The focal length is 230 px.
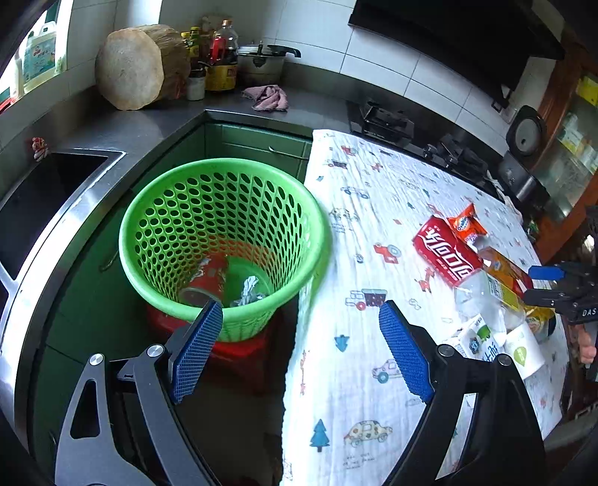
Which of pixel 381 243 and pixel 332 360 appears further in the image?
pixel 381 243

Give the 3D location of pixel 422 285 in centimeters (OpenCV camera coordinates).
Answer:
(16.7, 6.1, 28.3)

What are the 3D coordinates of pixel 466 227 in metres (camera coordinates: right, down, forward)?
(0.314, -0.026, 0.358)

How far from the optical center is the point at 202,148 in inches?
24.94

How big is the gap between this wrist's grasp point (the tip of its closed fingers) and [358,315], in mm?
132

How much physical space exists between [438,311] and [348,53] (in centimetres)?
106.2

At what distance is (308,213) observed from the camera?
31.9 cm

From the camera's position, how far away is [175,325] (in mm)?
392

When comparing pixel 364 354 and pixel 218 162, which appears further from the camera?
pixel 218 162

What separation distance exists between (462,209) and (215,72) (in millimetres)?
847

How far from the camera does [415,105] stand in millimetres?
878

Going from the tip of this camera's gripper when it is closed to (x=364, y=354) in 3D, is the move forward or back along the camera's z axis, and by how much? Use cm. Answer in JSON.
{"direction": "forward", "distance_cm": 7.8}

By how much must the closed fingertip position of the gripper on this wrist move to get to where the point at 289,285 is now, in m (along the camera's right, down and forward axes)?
(-0.012, 0.009, 0.097)

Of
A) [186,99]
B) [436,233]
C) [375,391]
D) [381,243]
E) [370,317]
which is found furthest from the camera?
[186,99]

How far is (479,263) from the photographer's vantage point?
0.806ft

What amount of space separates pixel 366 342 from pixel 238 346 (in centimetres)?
27.3

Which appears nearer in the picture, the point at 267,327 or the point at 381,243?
the point at 381,243

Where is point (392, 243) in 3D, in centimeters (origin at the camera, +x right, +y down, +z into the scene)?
(13.4, 0.3, 32.2)

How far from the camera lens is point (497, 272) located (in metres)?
0.263

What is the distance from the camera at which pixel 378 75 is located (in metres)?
0.820

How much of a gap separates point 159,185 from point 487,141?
1.501m

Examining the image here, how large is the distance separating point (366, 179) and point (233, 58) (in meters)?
0.643

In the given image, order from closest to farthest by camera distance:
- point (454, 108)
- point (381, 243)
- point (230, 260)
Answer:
1. point (381, 243)
2. point (230, 260)
3. point (454, 108)

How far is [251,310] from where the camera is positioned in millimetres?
202

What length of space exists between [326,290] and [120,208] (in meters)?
0.394

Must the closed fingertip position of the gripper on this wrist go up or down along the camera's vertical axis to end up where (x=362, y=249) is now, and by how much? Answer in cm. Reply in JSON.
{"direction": "up", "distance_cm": 2.3}

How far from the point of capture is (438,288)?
0.284m
